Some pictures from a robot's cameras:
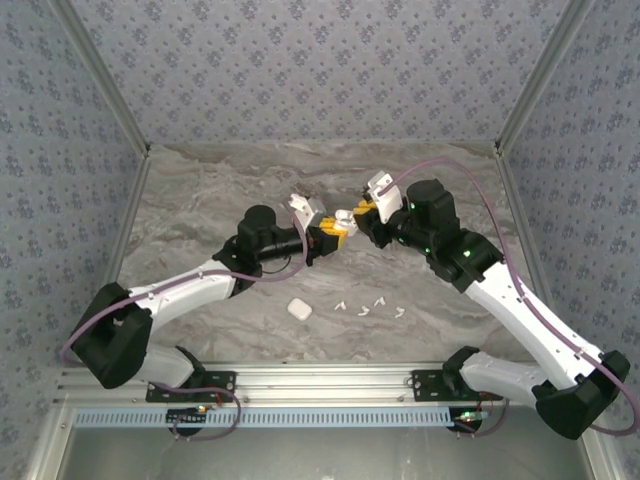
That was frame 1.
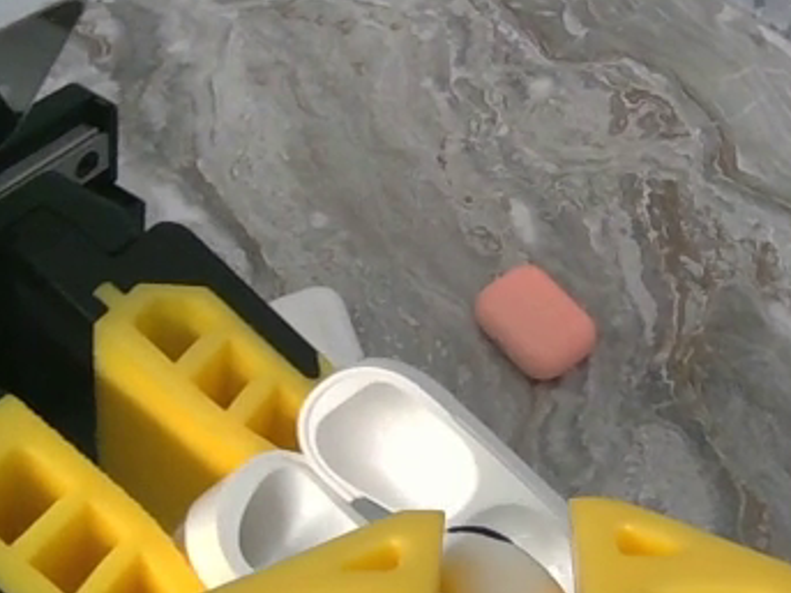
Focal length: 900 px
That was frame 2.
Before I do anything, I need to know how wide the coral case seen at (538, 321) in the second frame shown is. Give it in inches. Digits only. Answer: 1.7
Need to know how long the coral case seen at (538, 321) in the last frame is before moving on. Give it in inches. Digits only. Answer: 2.4
